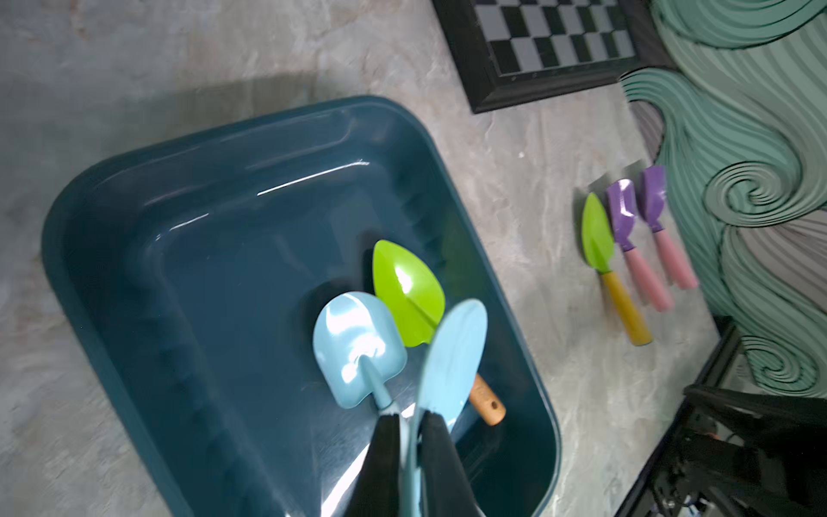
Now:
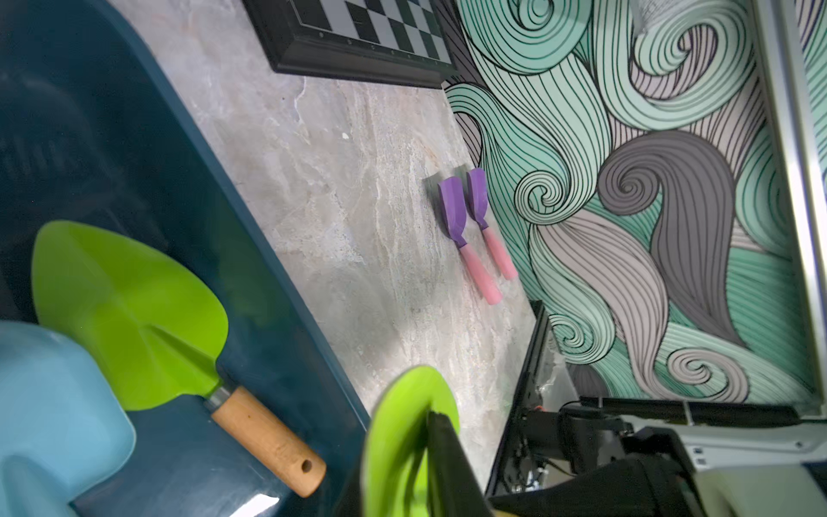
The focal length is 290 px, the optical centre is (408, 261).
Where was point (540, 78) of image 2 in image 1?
[766, 49]
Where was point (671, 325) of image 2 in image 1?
out of view
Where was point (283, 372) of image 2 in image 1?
hidden
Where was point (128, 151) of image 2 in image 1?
[405, 195]
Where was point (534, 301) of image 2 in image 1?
[720, 317]
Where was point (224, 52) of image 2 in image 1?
[444, 109]
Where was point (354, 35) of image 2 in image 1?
[539, 67]
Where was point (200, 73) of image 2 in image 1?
[432, 130]
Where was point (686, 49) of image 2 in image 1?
out of view
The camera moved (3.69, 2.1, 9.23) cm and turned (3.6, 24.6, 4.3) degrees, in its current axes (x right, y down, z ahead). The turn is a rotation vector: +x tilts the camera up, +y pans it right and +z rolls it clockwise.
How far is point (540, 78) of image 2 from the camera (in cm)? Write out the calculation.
Match in image 1: (766, 49)
Lens distortion: small, but non-square pixels can throw off triangulation
Depth by eye ≈ 53.0 cm
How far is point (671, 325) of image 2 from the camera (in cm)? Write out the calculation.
Match in image 1: out of view, so can't triangulate
Depth by eye ≈ 59.2 cm
